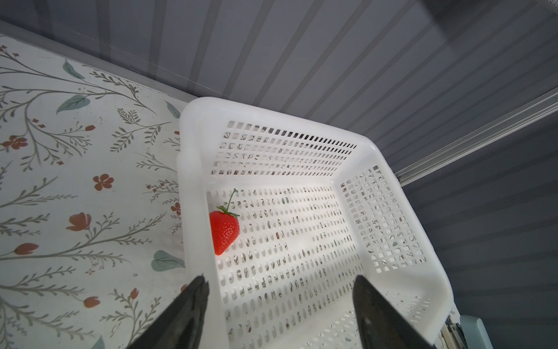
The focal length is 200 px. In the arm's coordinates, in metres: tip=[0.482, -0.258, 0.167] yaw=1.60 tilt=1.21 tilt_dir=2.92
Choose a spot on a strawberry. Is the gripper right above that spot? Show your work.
Strawberry: pixel (225, 227)
Going straight down, the gripper lands at: (197, 311)
Error right in the image: about 0.001 m
Error up in the image: about 0.066 m
Image right, in the arm's axes = (cos(yaw), sin(yaw)) = (cos(1.60), sin(1.60)) = (-0.029, 1.000)
Image up, in the arm's axes = (-sin(yaw), cos(yaw)) = (-1.000, -0.029)
Move = error right * image right + error up * image up = 0.001 * (-0.029, 1.000) + 0.066 * (-1.000, -0.029) = (-0.066, -0.001) m
Goal = tip + move = (0.482, -0.258) + (-0.066, -0.001) = (0.416, -0.259) m
Distance to move = sqrt((-0.066)^2 + (-0.001)^2) = 0.066 m
Lined up (within 0.02 m)? 0.066 >= 0.02, so no
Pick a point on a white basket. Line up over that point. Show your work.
White basket: pixel (330, 224)
Going straight down, the gripper lands at: (197, 311)
Error right in the image: about 0.198 m
Error up in the image: about 0.129 m
Image right, in the arm's axes = (cos(yaw), sin(yaw)) = (cos(1.60), sin(1.60)) = (-0.029, 1.000)
Image up, in the arm's axes = (-sin(yaw), cos(yaw)) = (-1.000, -0.029)
Move = error right * image right + error up * image up = 0.198 * (-0.029, 1.000) + 0.129 * (-1.000, -0.029) = (-0.135, 0.194) m
Goal = tip + move = (0.482, -0.258) + (-0.135, 0.194) = (0.347, -0.064) m
Distance to move = sqrt((-0.135)^2 + 0.194^2) = 0.236 m
Lined up already (within 0.02 m)? 0.236 >= 0.02, so no
